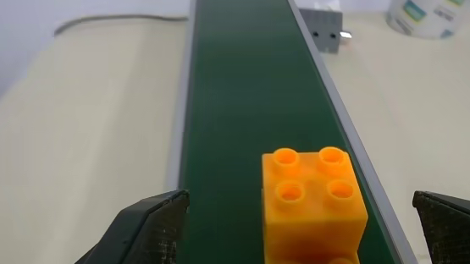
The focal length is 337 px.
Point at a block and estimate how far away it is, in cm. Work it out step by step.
Pixel: (318, 250)
Edges: (265, 260), (357, 256)
Span in the image = √((357 − 265)² + (260 − 256)²) = 92 px
True span ≈ 2.6 cm
Depth = focal length × true span / span in the image = 337 × 2.6 / 92 = 9.5 cm
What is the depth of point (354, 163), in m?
0.152
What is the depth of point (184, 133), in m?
0.161
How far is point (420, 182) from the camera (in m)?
0.246
